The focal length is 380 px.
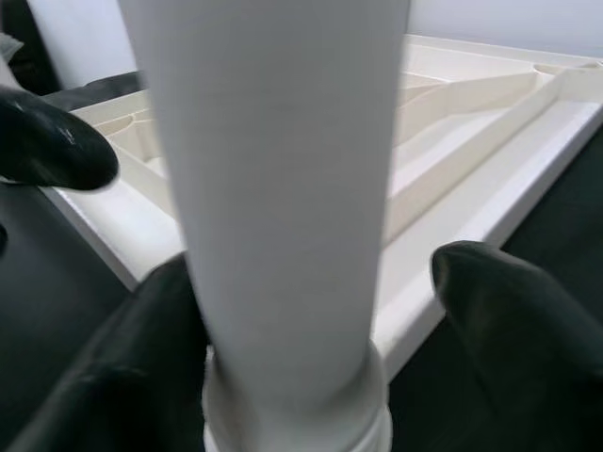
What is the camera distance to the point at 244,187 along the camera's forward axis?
5.1 centimetres

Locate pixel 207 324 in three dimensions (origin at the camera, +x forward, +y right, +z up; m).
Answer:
(0.069, -0.017, -0.019)

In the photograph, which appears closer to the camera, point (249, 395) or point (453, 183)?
point (249, 395)

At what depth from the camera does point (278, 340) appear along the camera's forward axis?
0.06 m

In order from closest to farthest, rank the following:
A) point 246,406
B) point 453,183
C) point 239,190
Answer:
point 239,190 → point 246,406 → point 453,183

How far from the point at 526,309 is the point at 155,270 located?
68 mm

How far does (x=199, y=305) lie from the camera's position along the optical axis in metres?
0.07

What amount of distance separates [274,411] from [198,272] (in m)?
0.03

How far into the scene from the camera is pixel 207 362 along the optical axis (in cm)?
7.4

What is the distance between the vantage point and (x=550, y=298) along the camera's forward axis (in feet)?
0.21

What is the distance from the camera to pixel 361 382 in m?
0.07

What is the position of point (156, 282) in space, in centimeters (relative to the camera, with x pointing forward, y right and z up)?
(7.0, -2.6, -1.1)

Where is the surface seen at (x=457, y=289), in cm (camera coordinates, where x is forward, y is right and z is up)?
(8.5, 3.5, -1.6)

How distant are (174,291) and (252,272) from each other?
2.0 cm

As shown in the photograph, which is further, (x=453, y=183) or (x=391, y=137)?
(x=453, y=183)

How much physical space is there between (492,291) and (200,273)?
0.178 ft

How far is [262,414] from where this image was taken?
0.07 metres

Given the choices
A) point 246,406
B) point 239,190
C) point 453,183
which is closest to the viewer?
point 239,190

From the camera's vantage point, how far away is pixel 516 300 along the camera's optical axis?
6.7 centimetres

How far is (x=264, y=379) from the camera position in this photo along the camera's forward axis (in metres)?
0.07
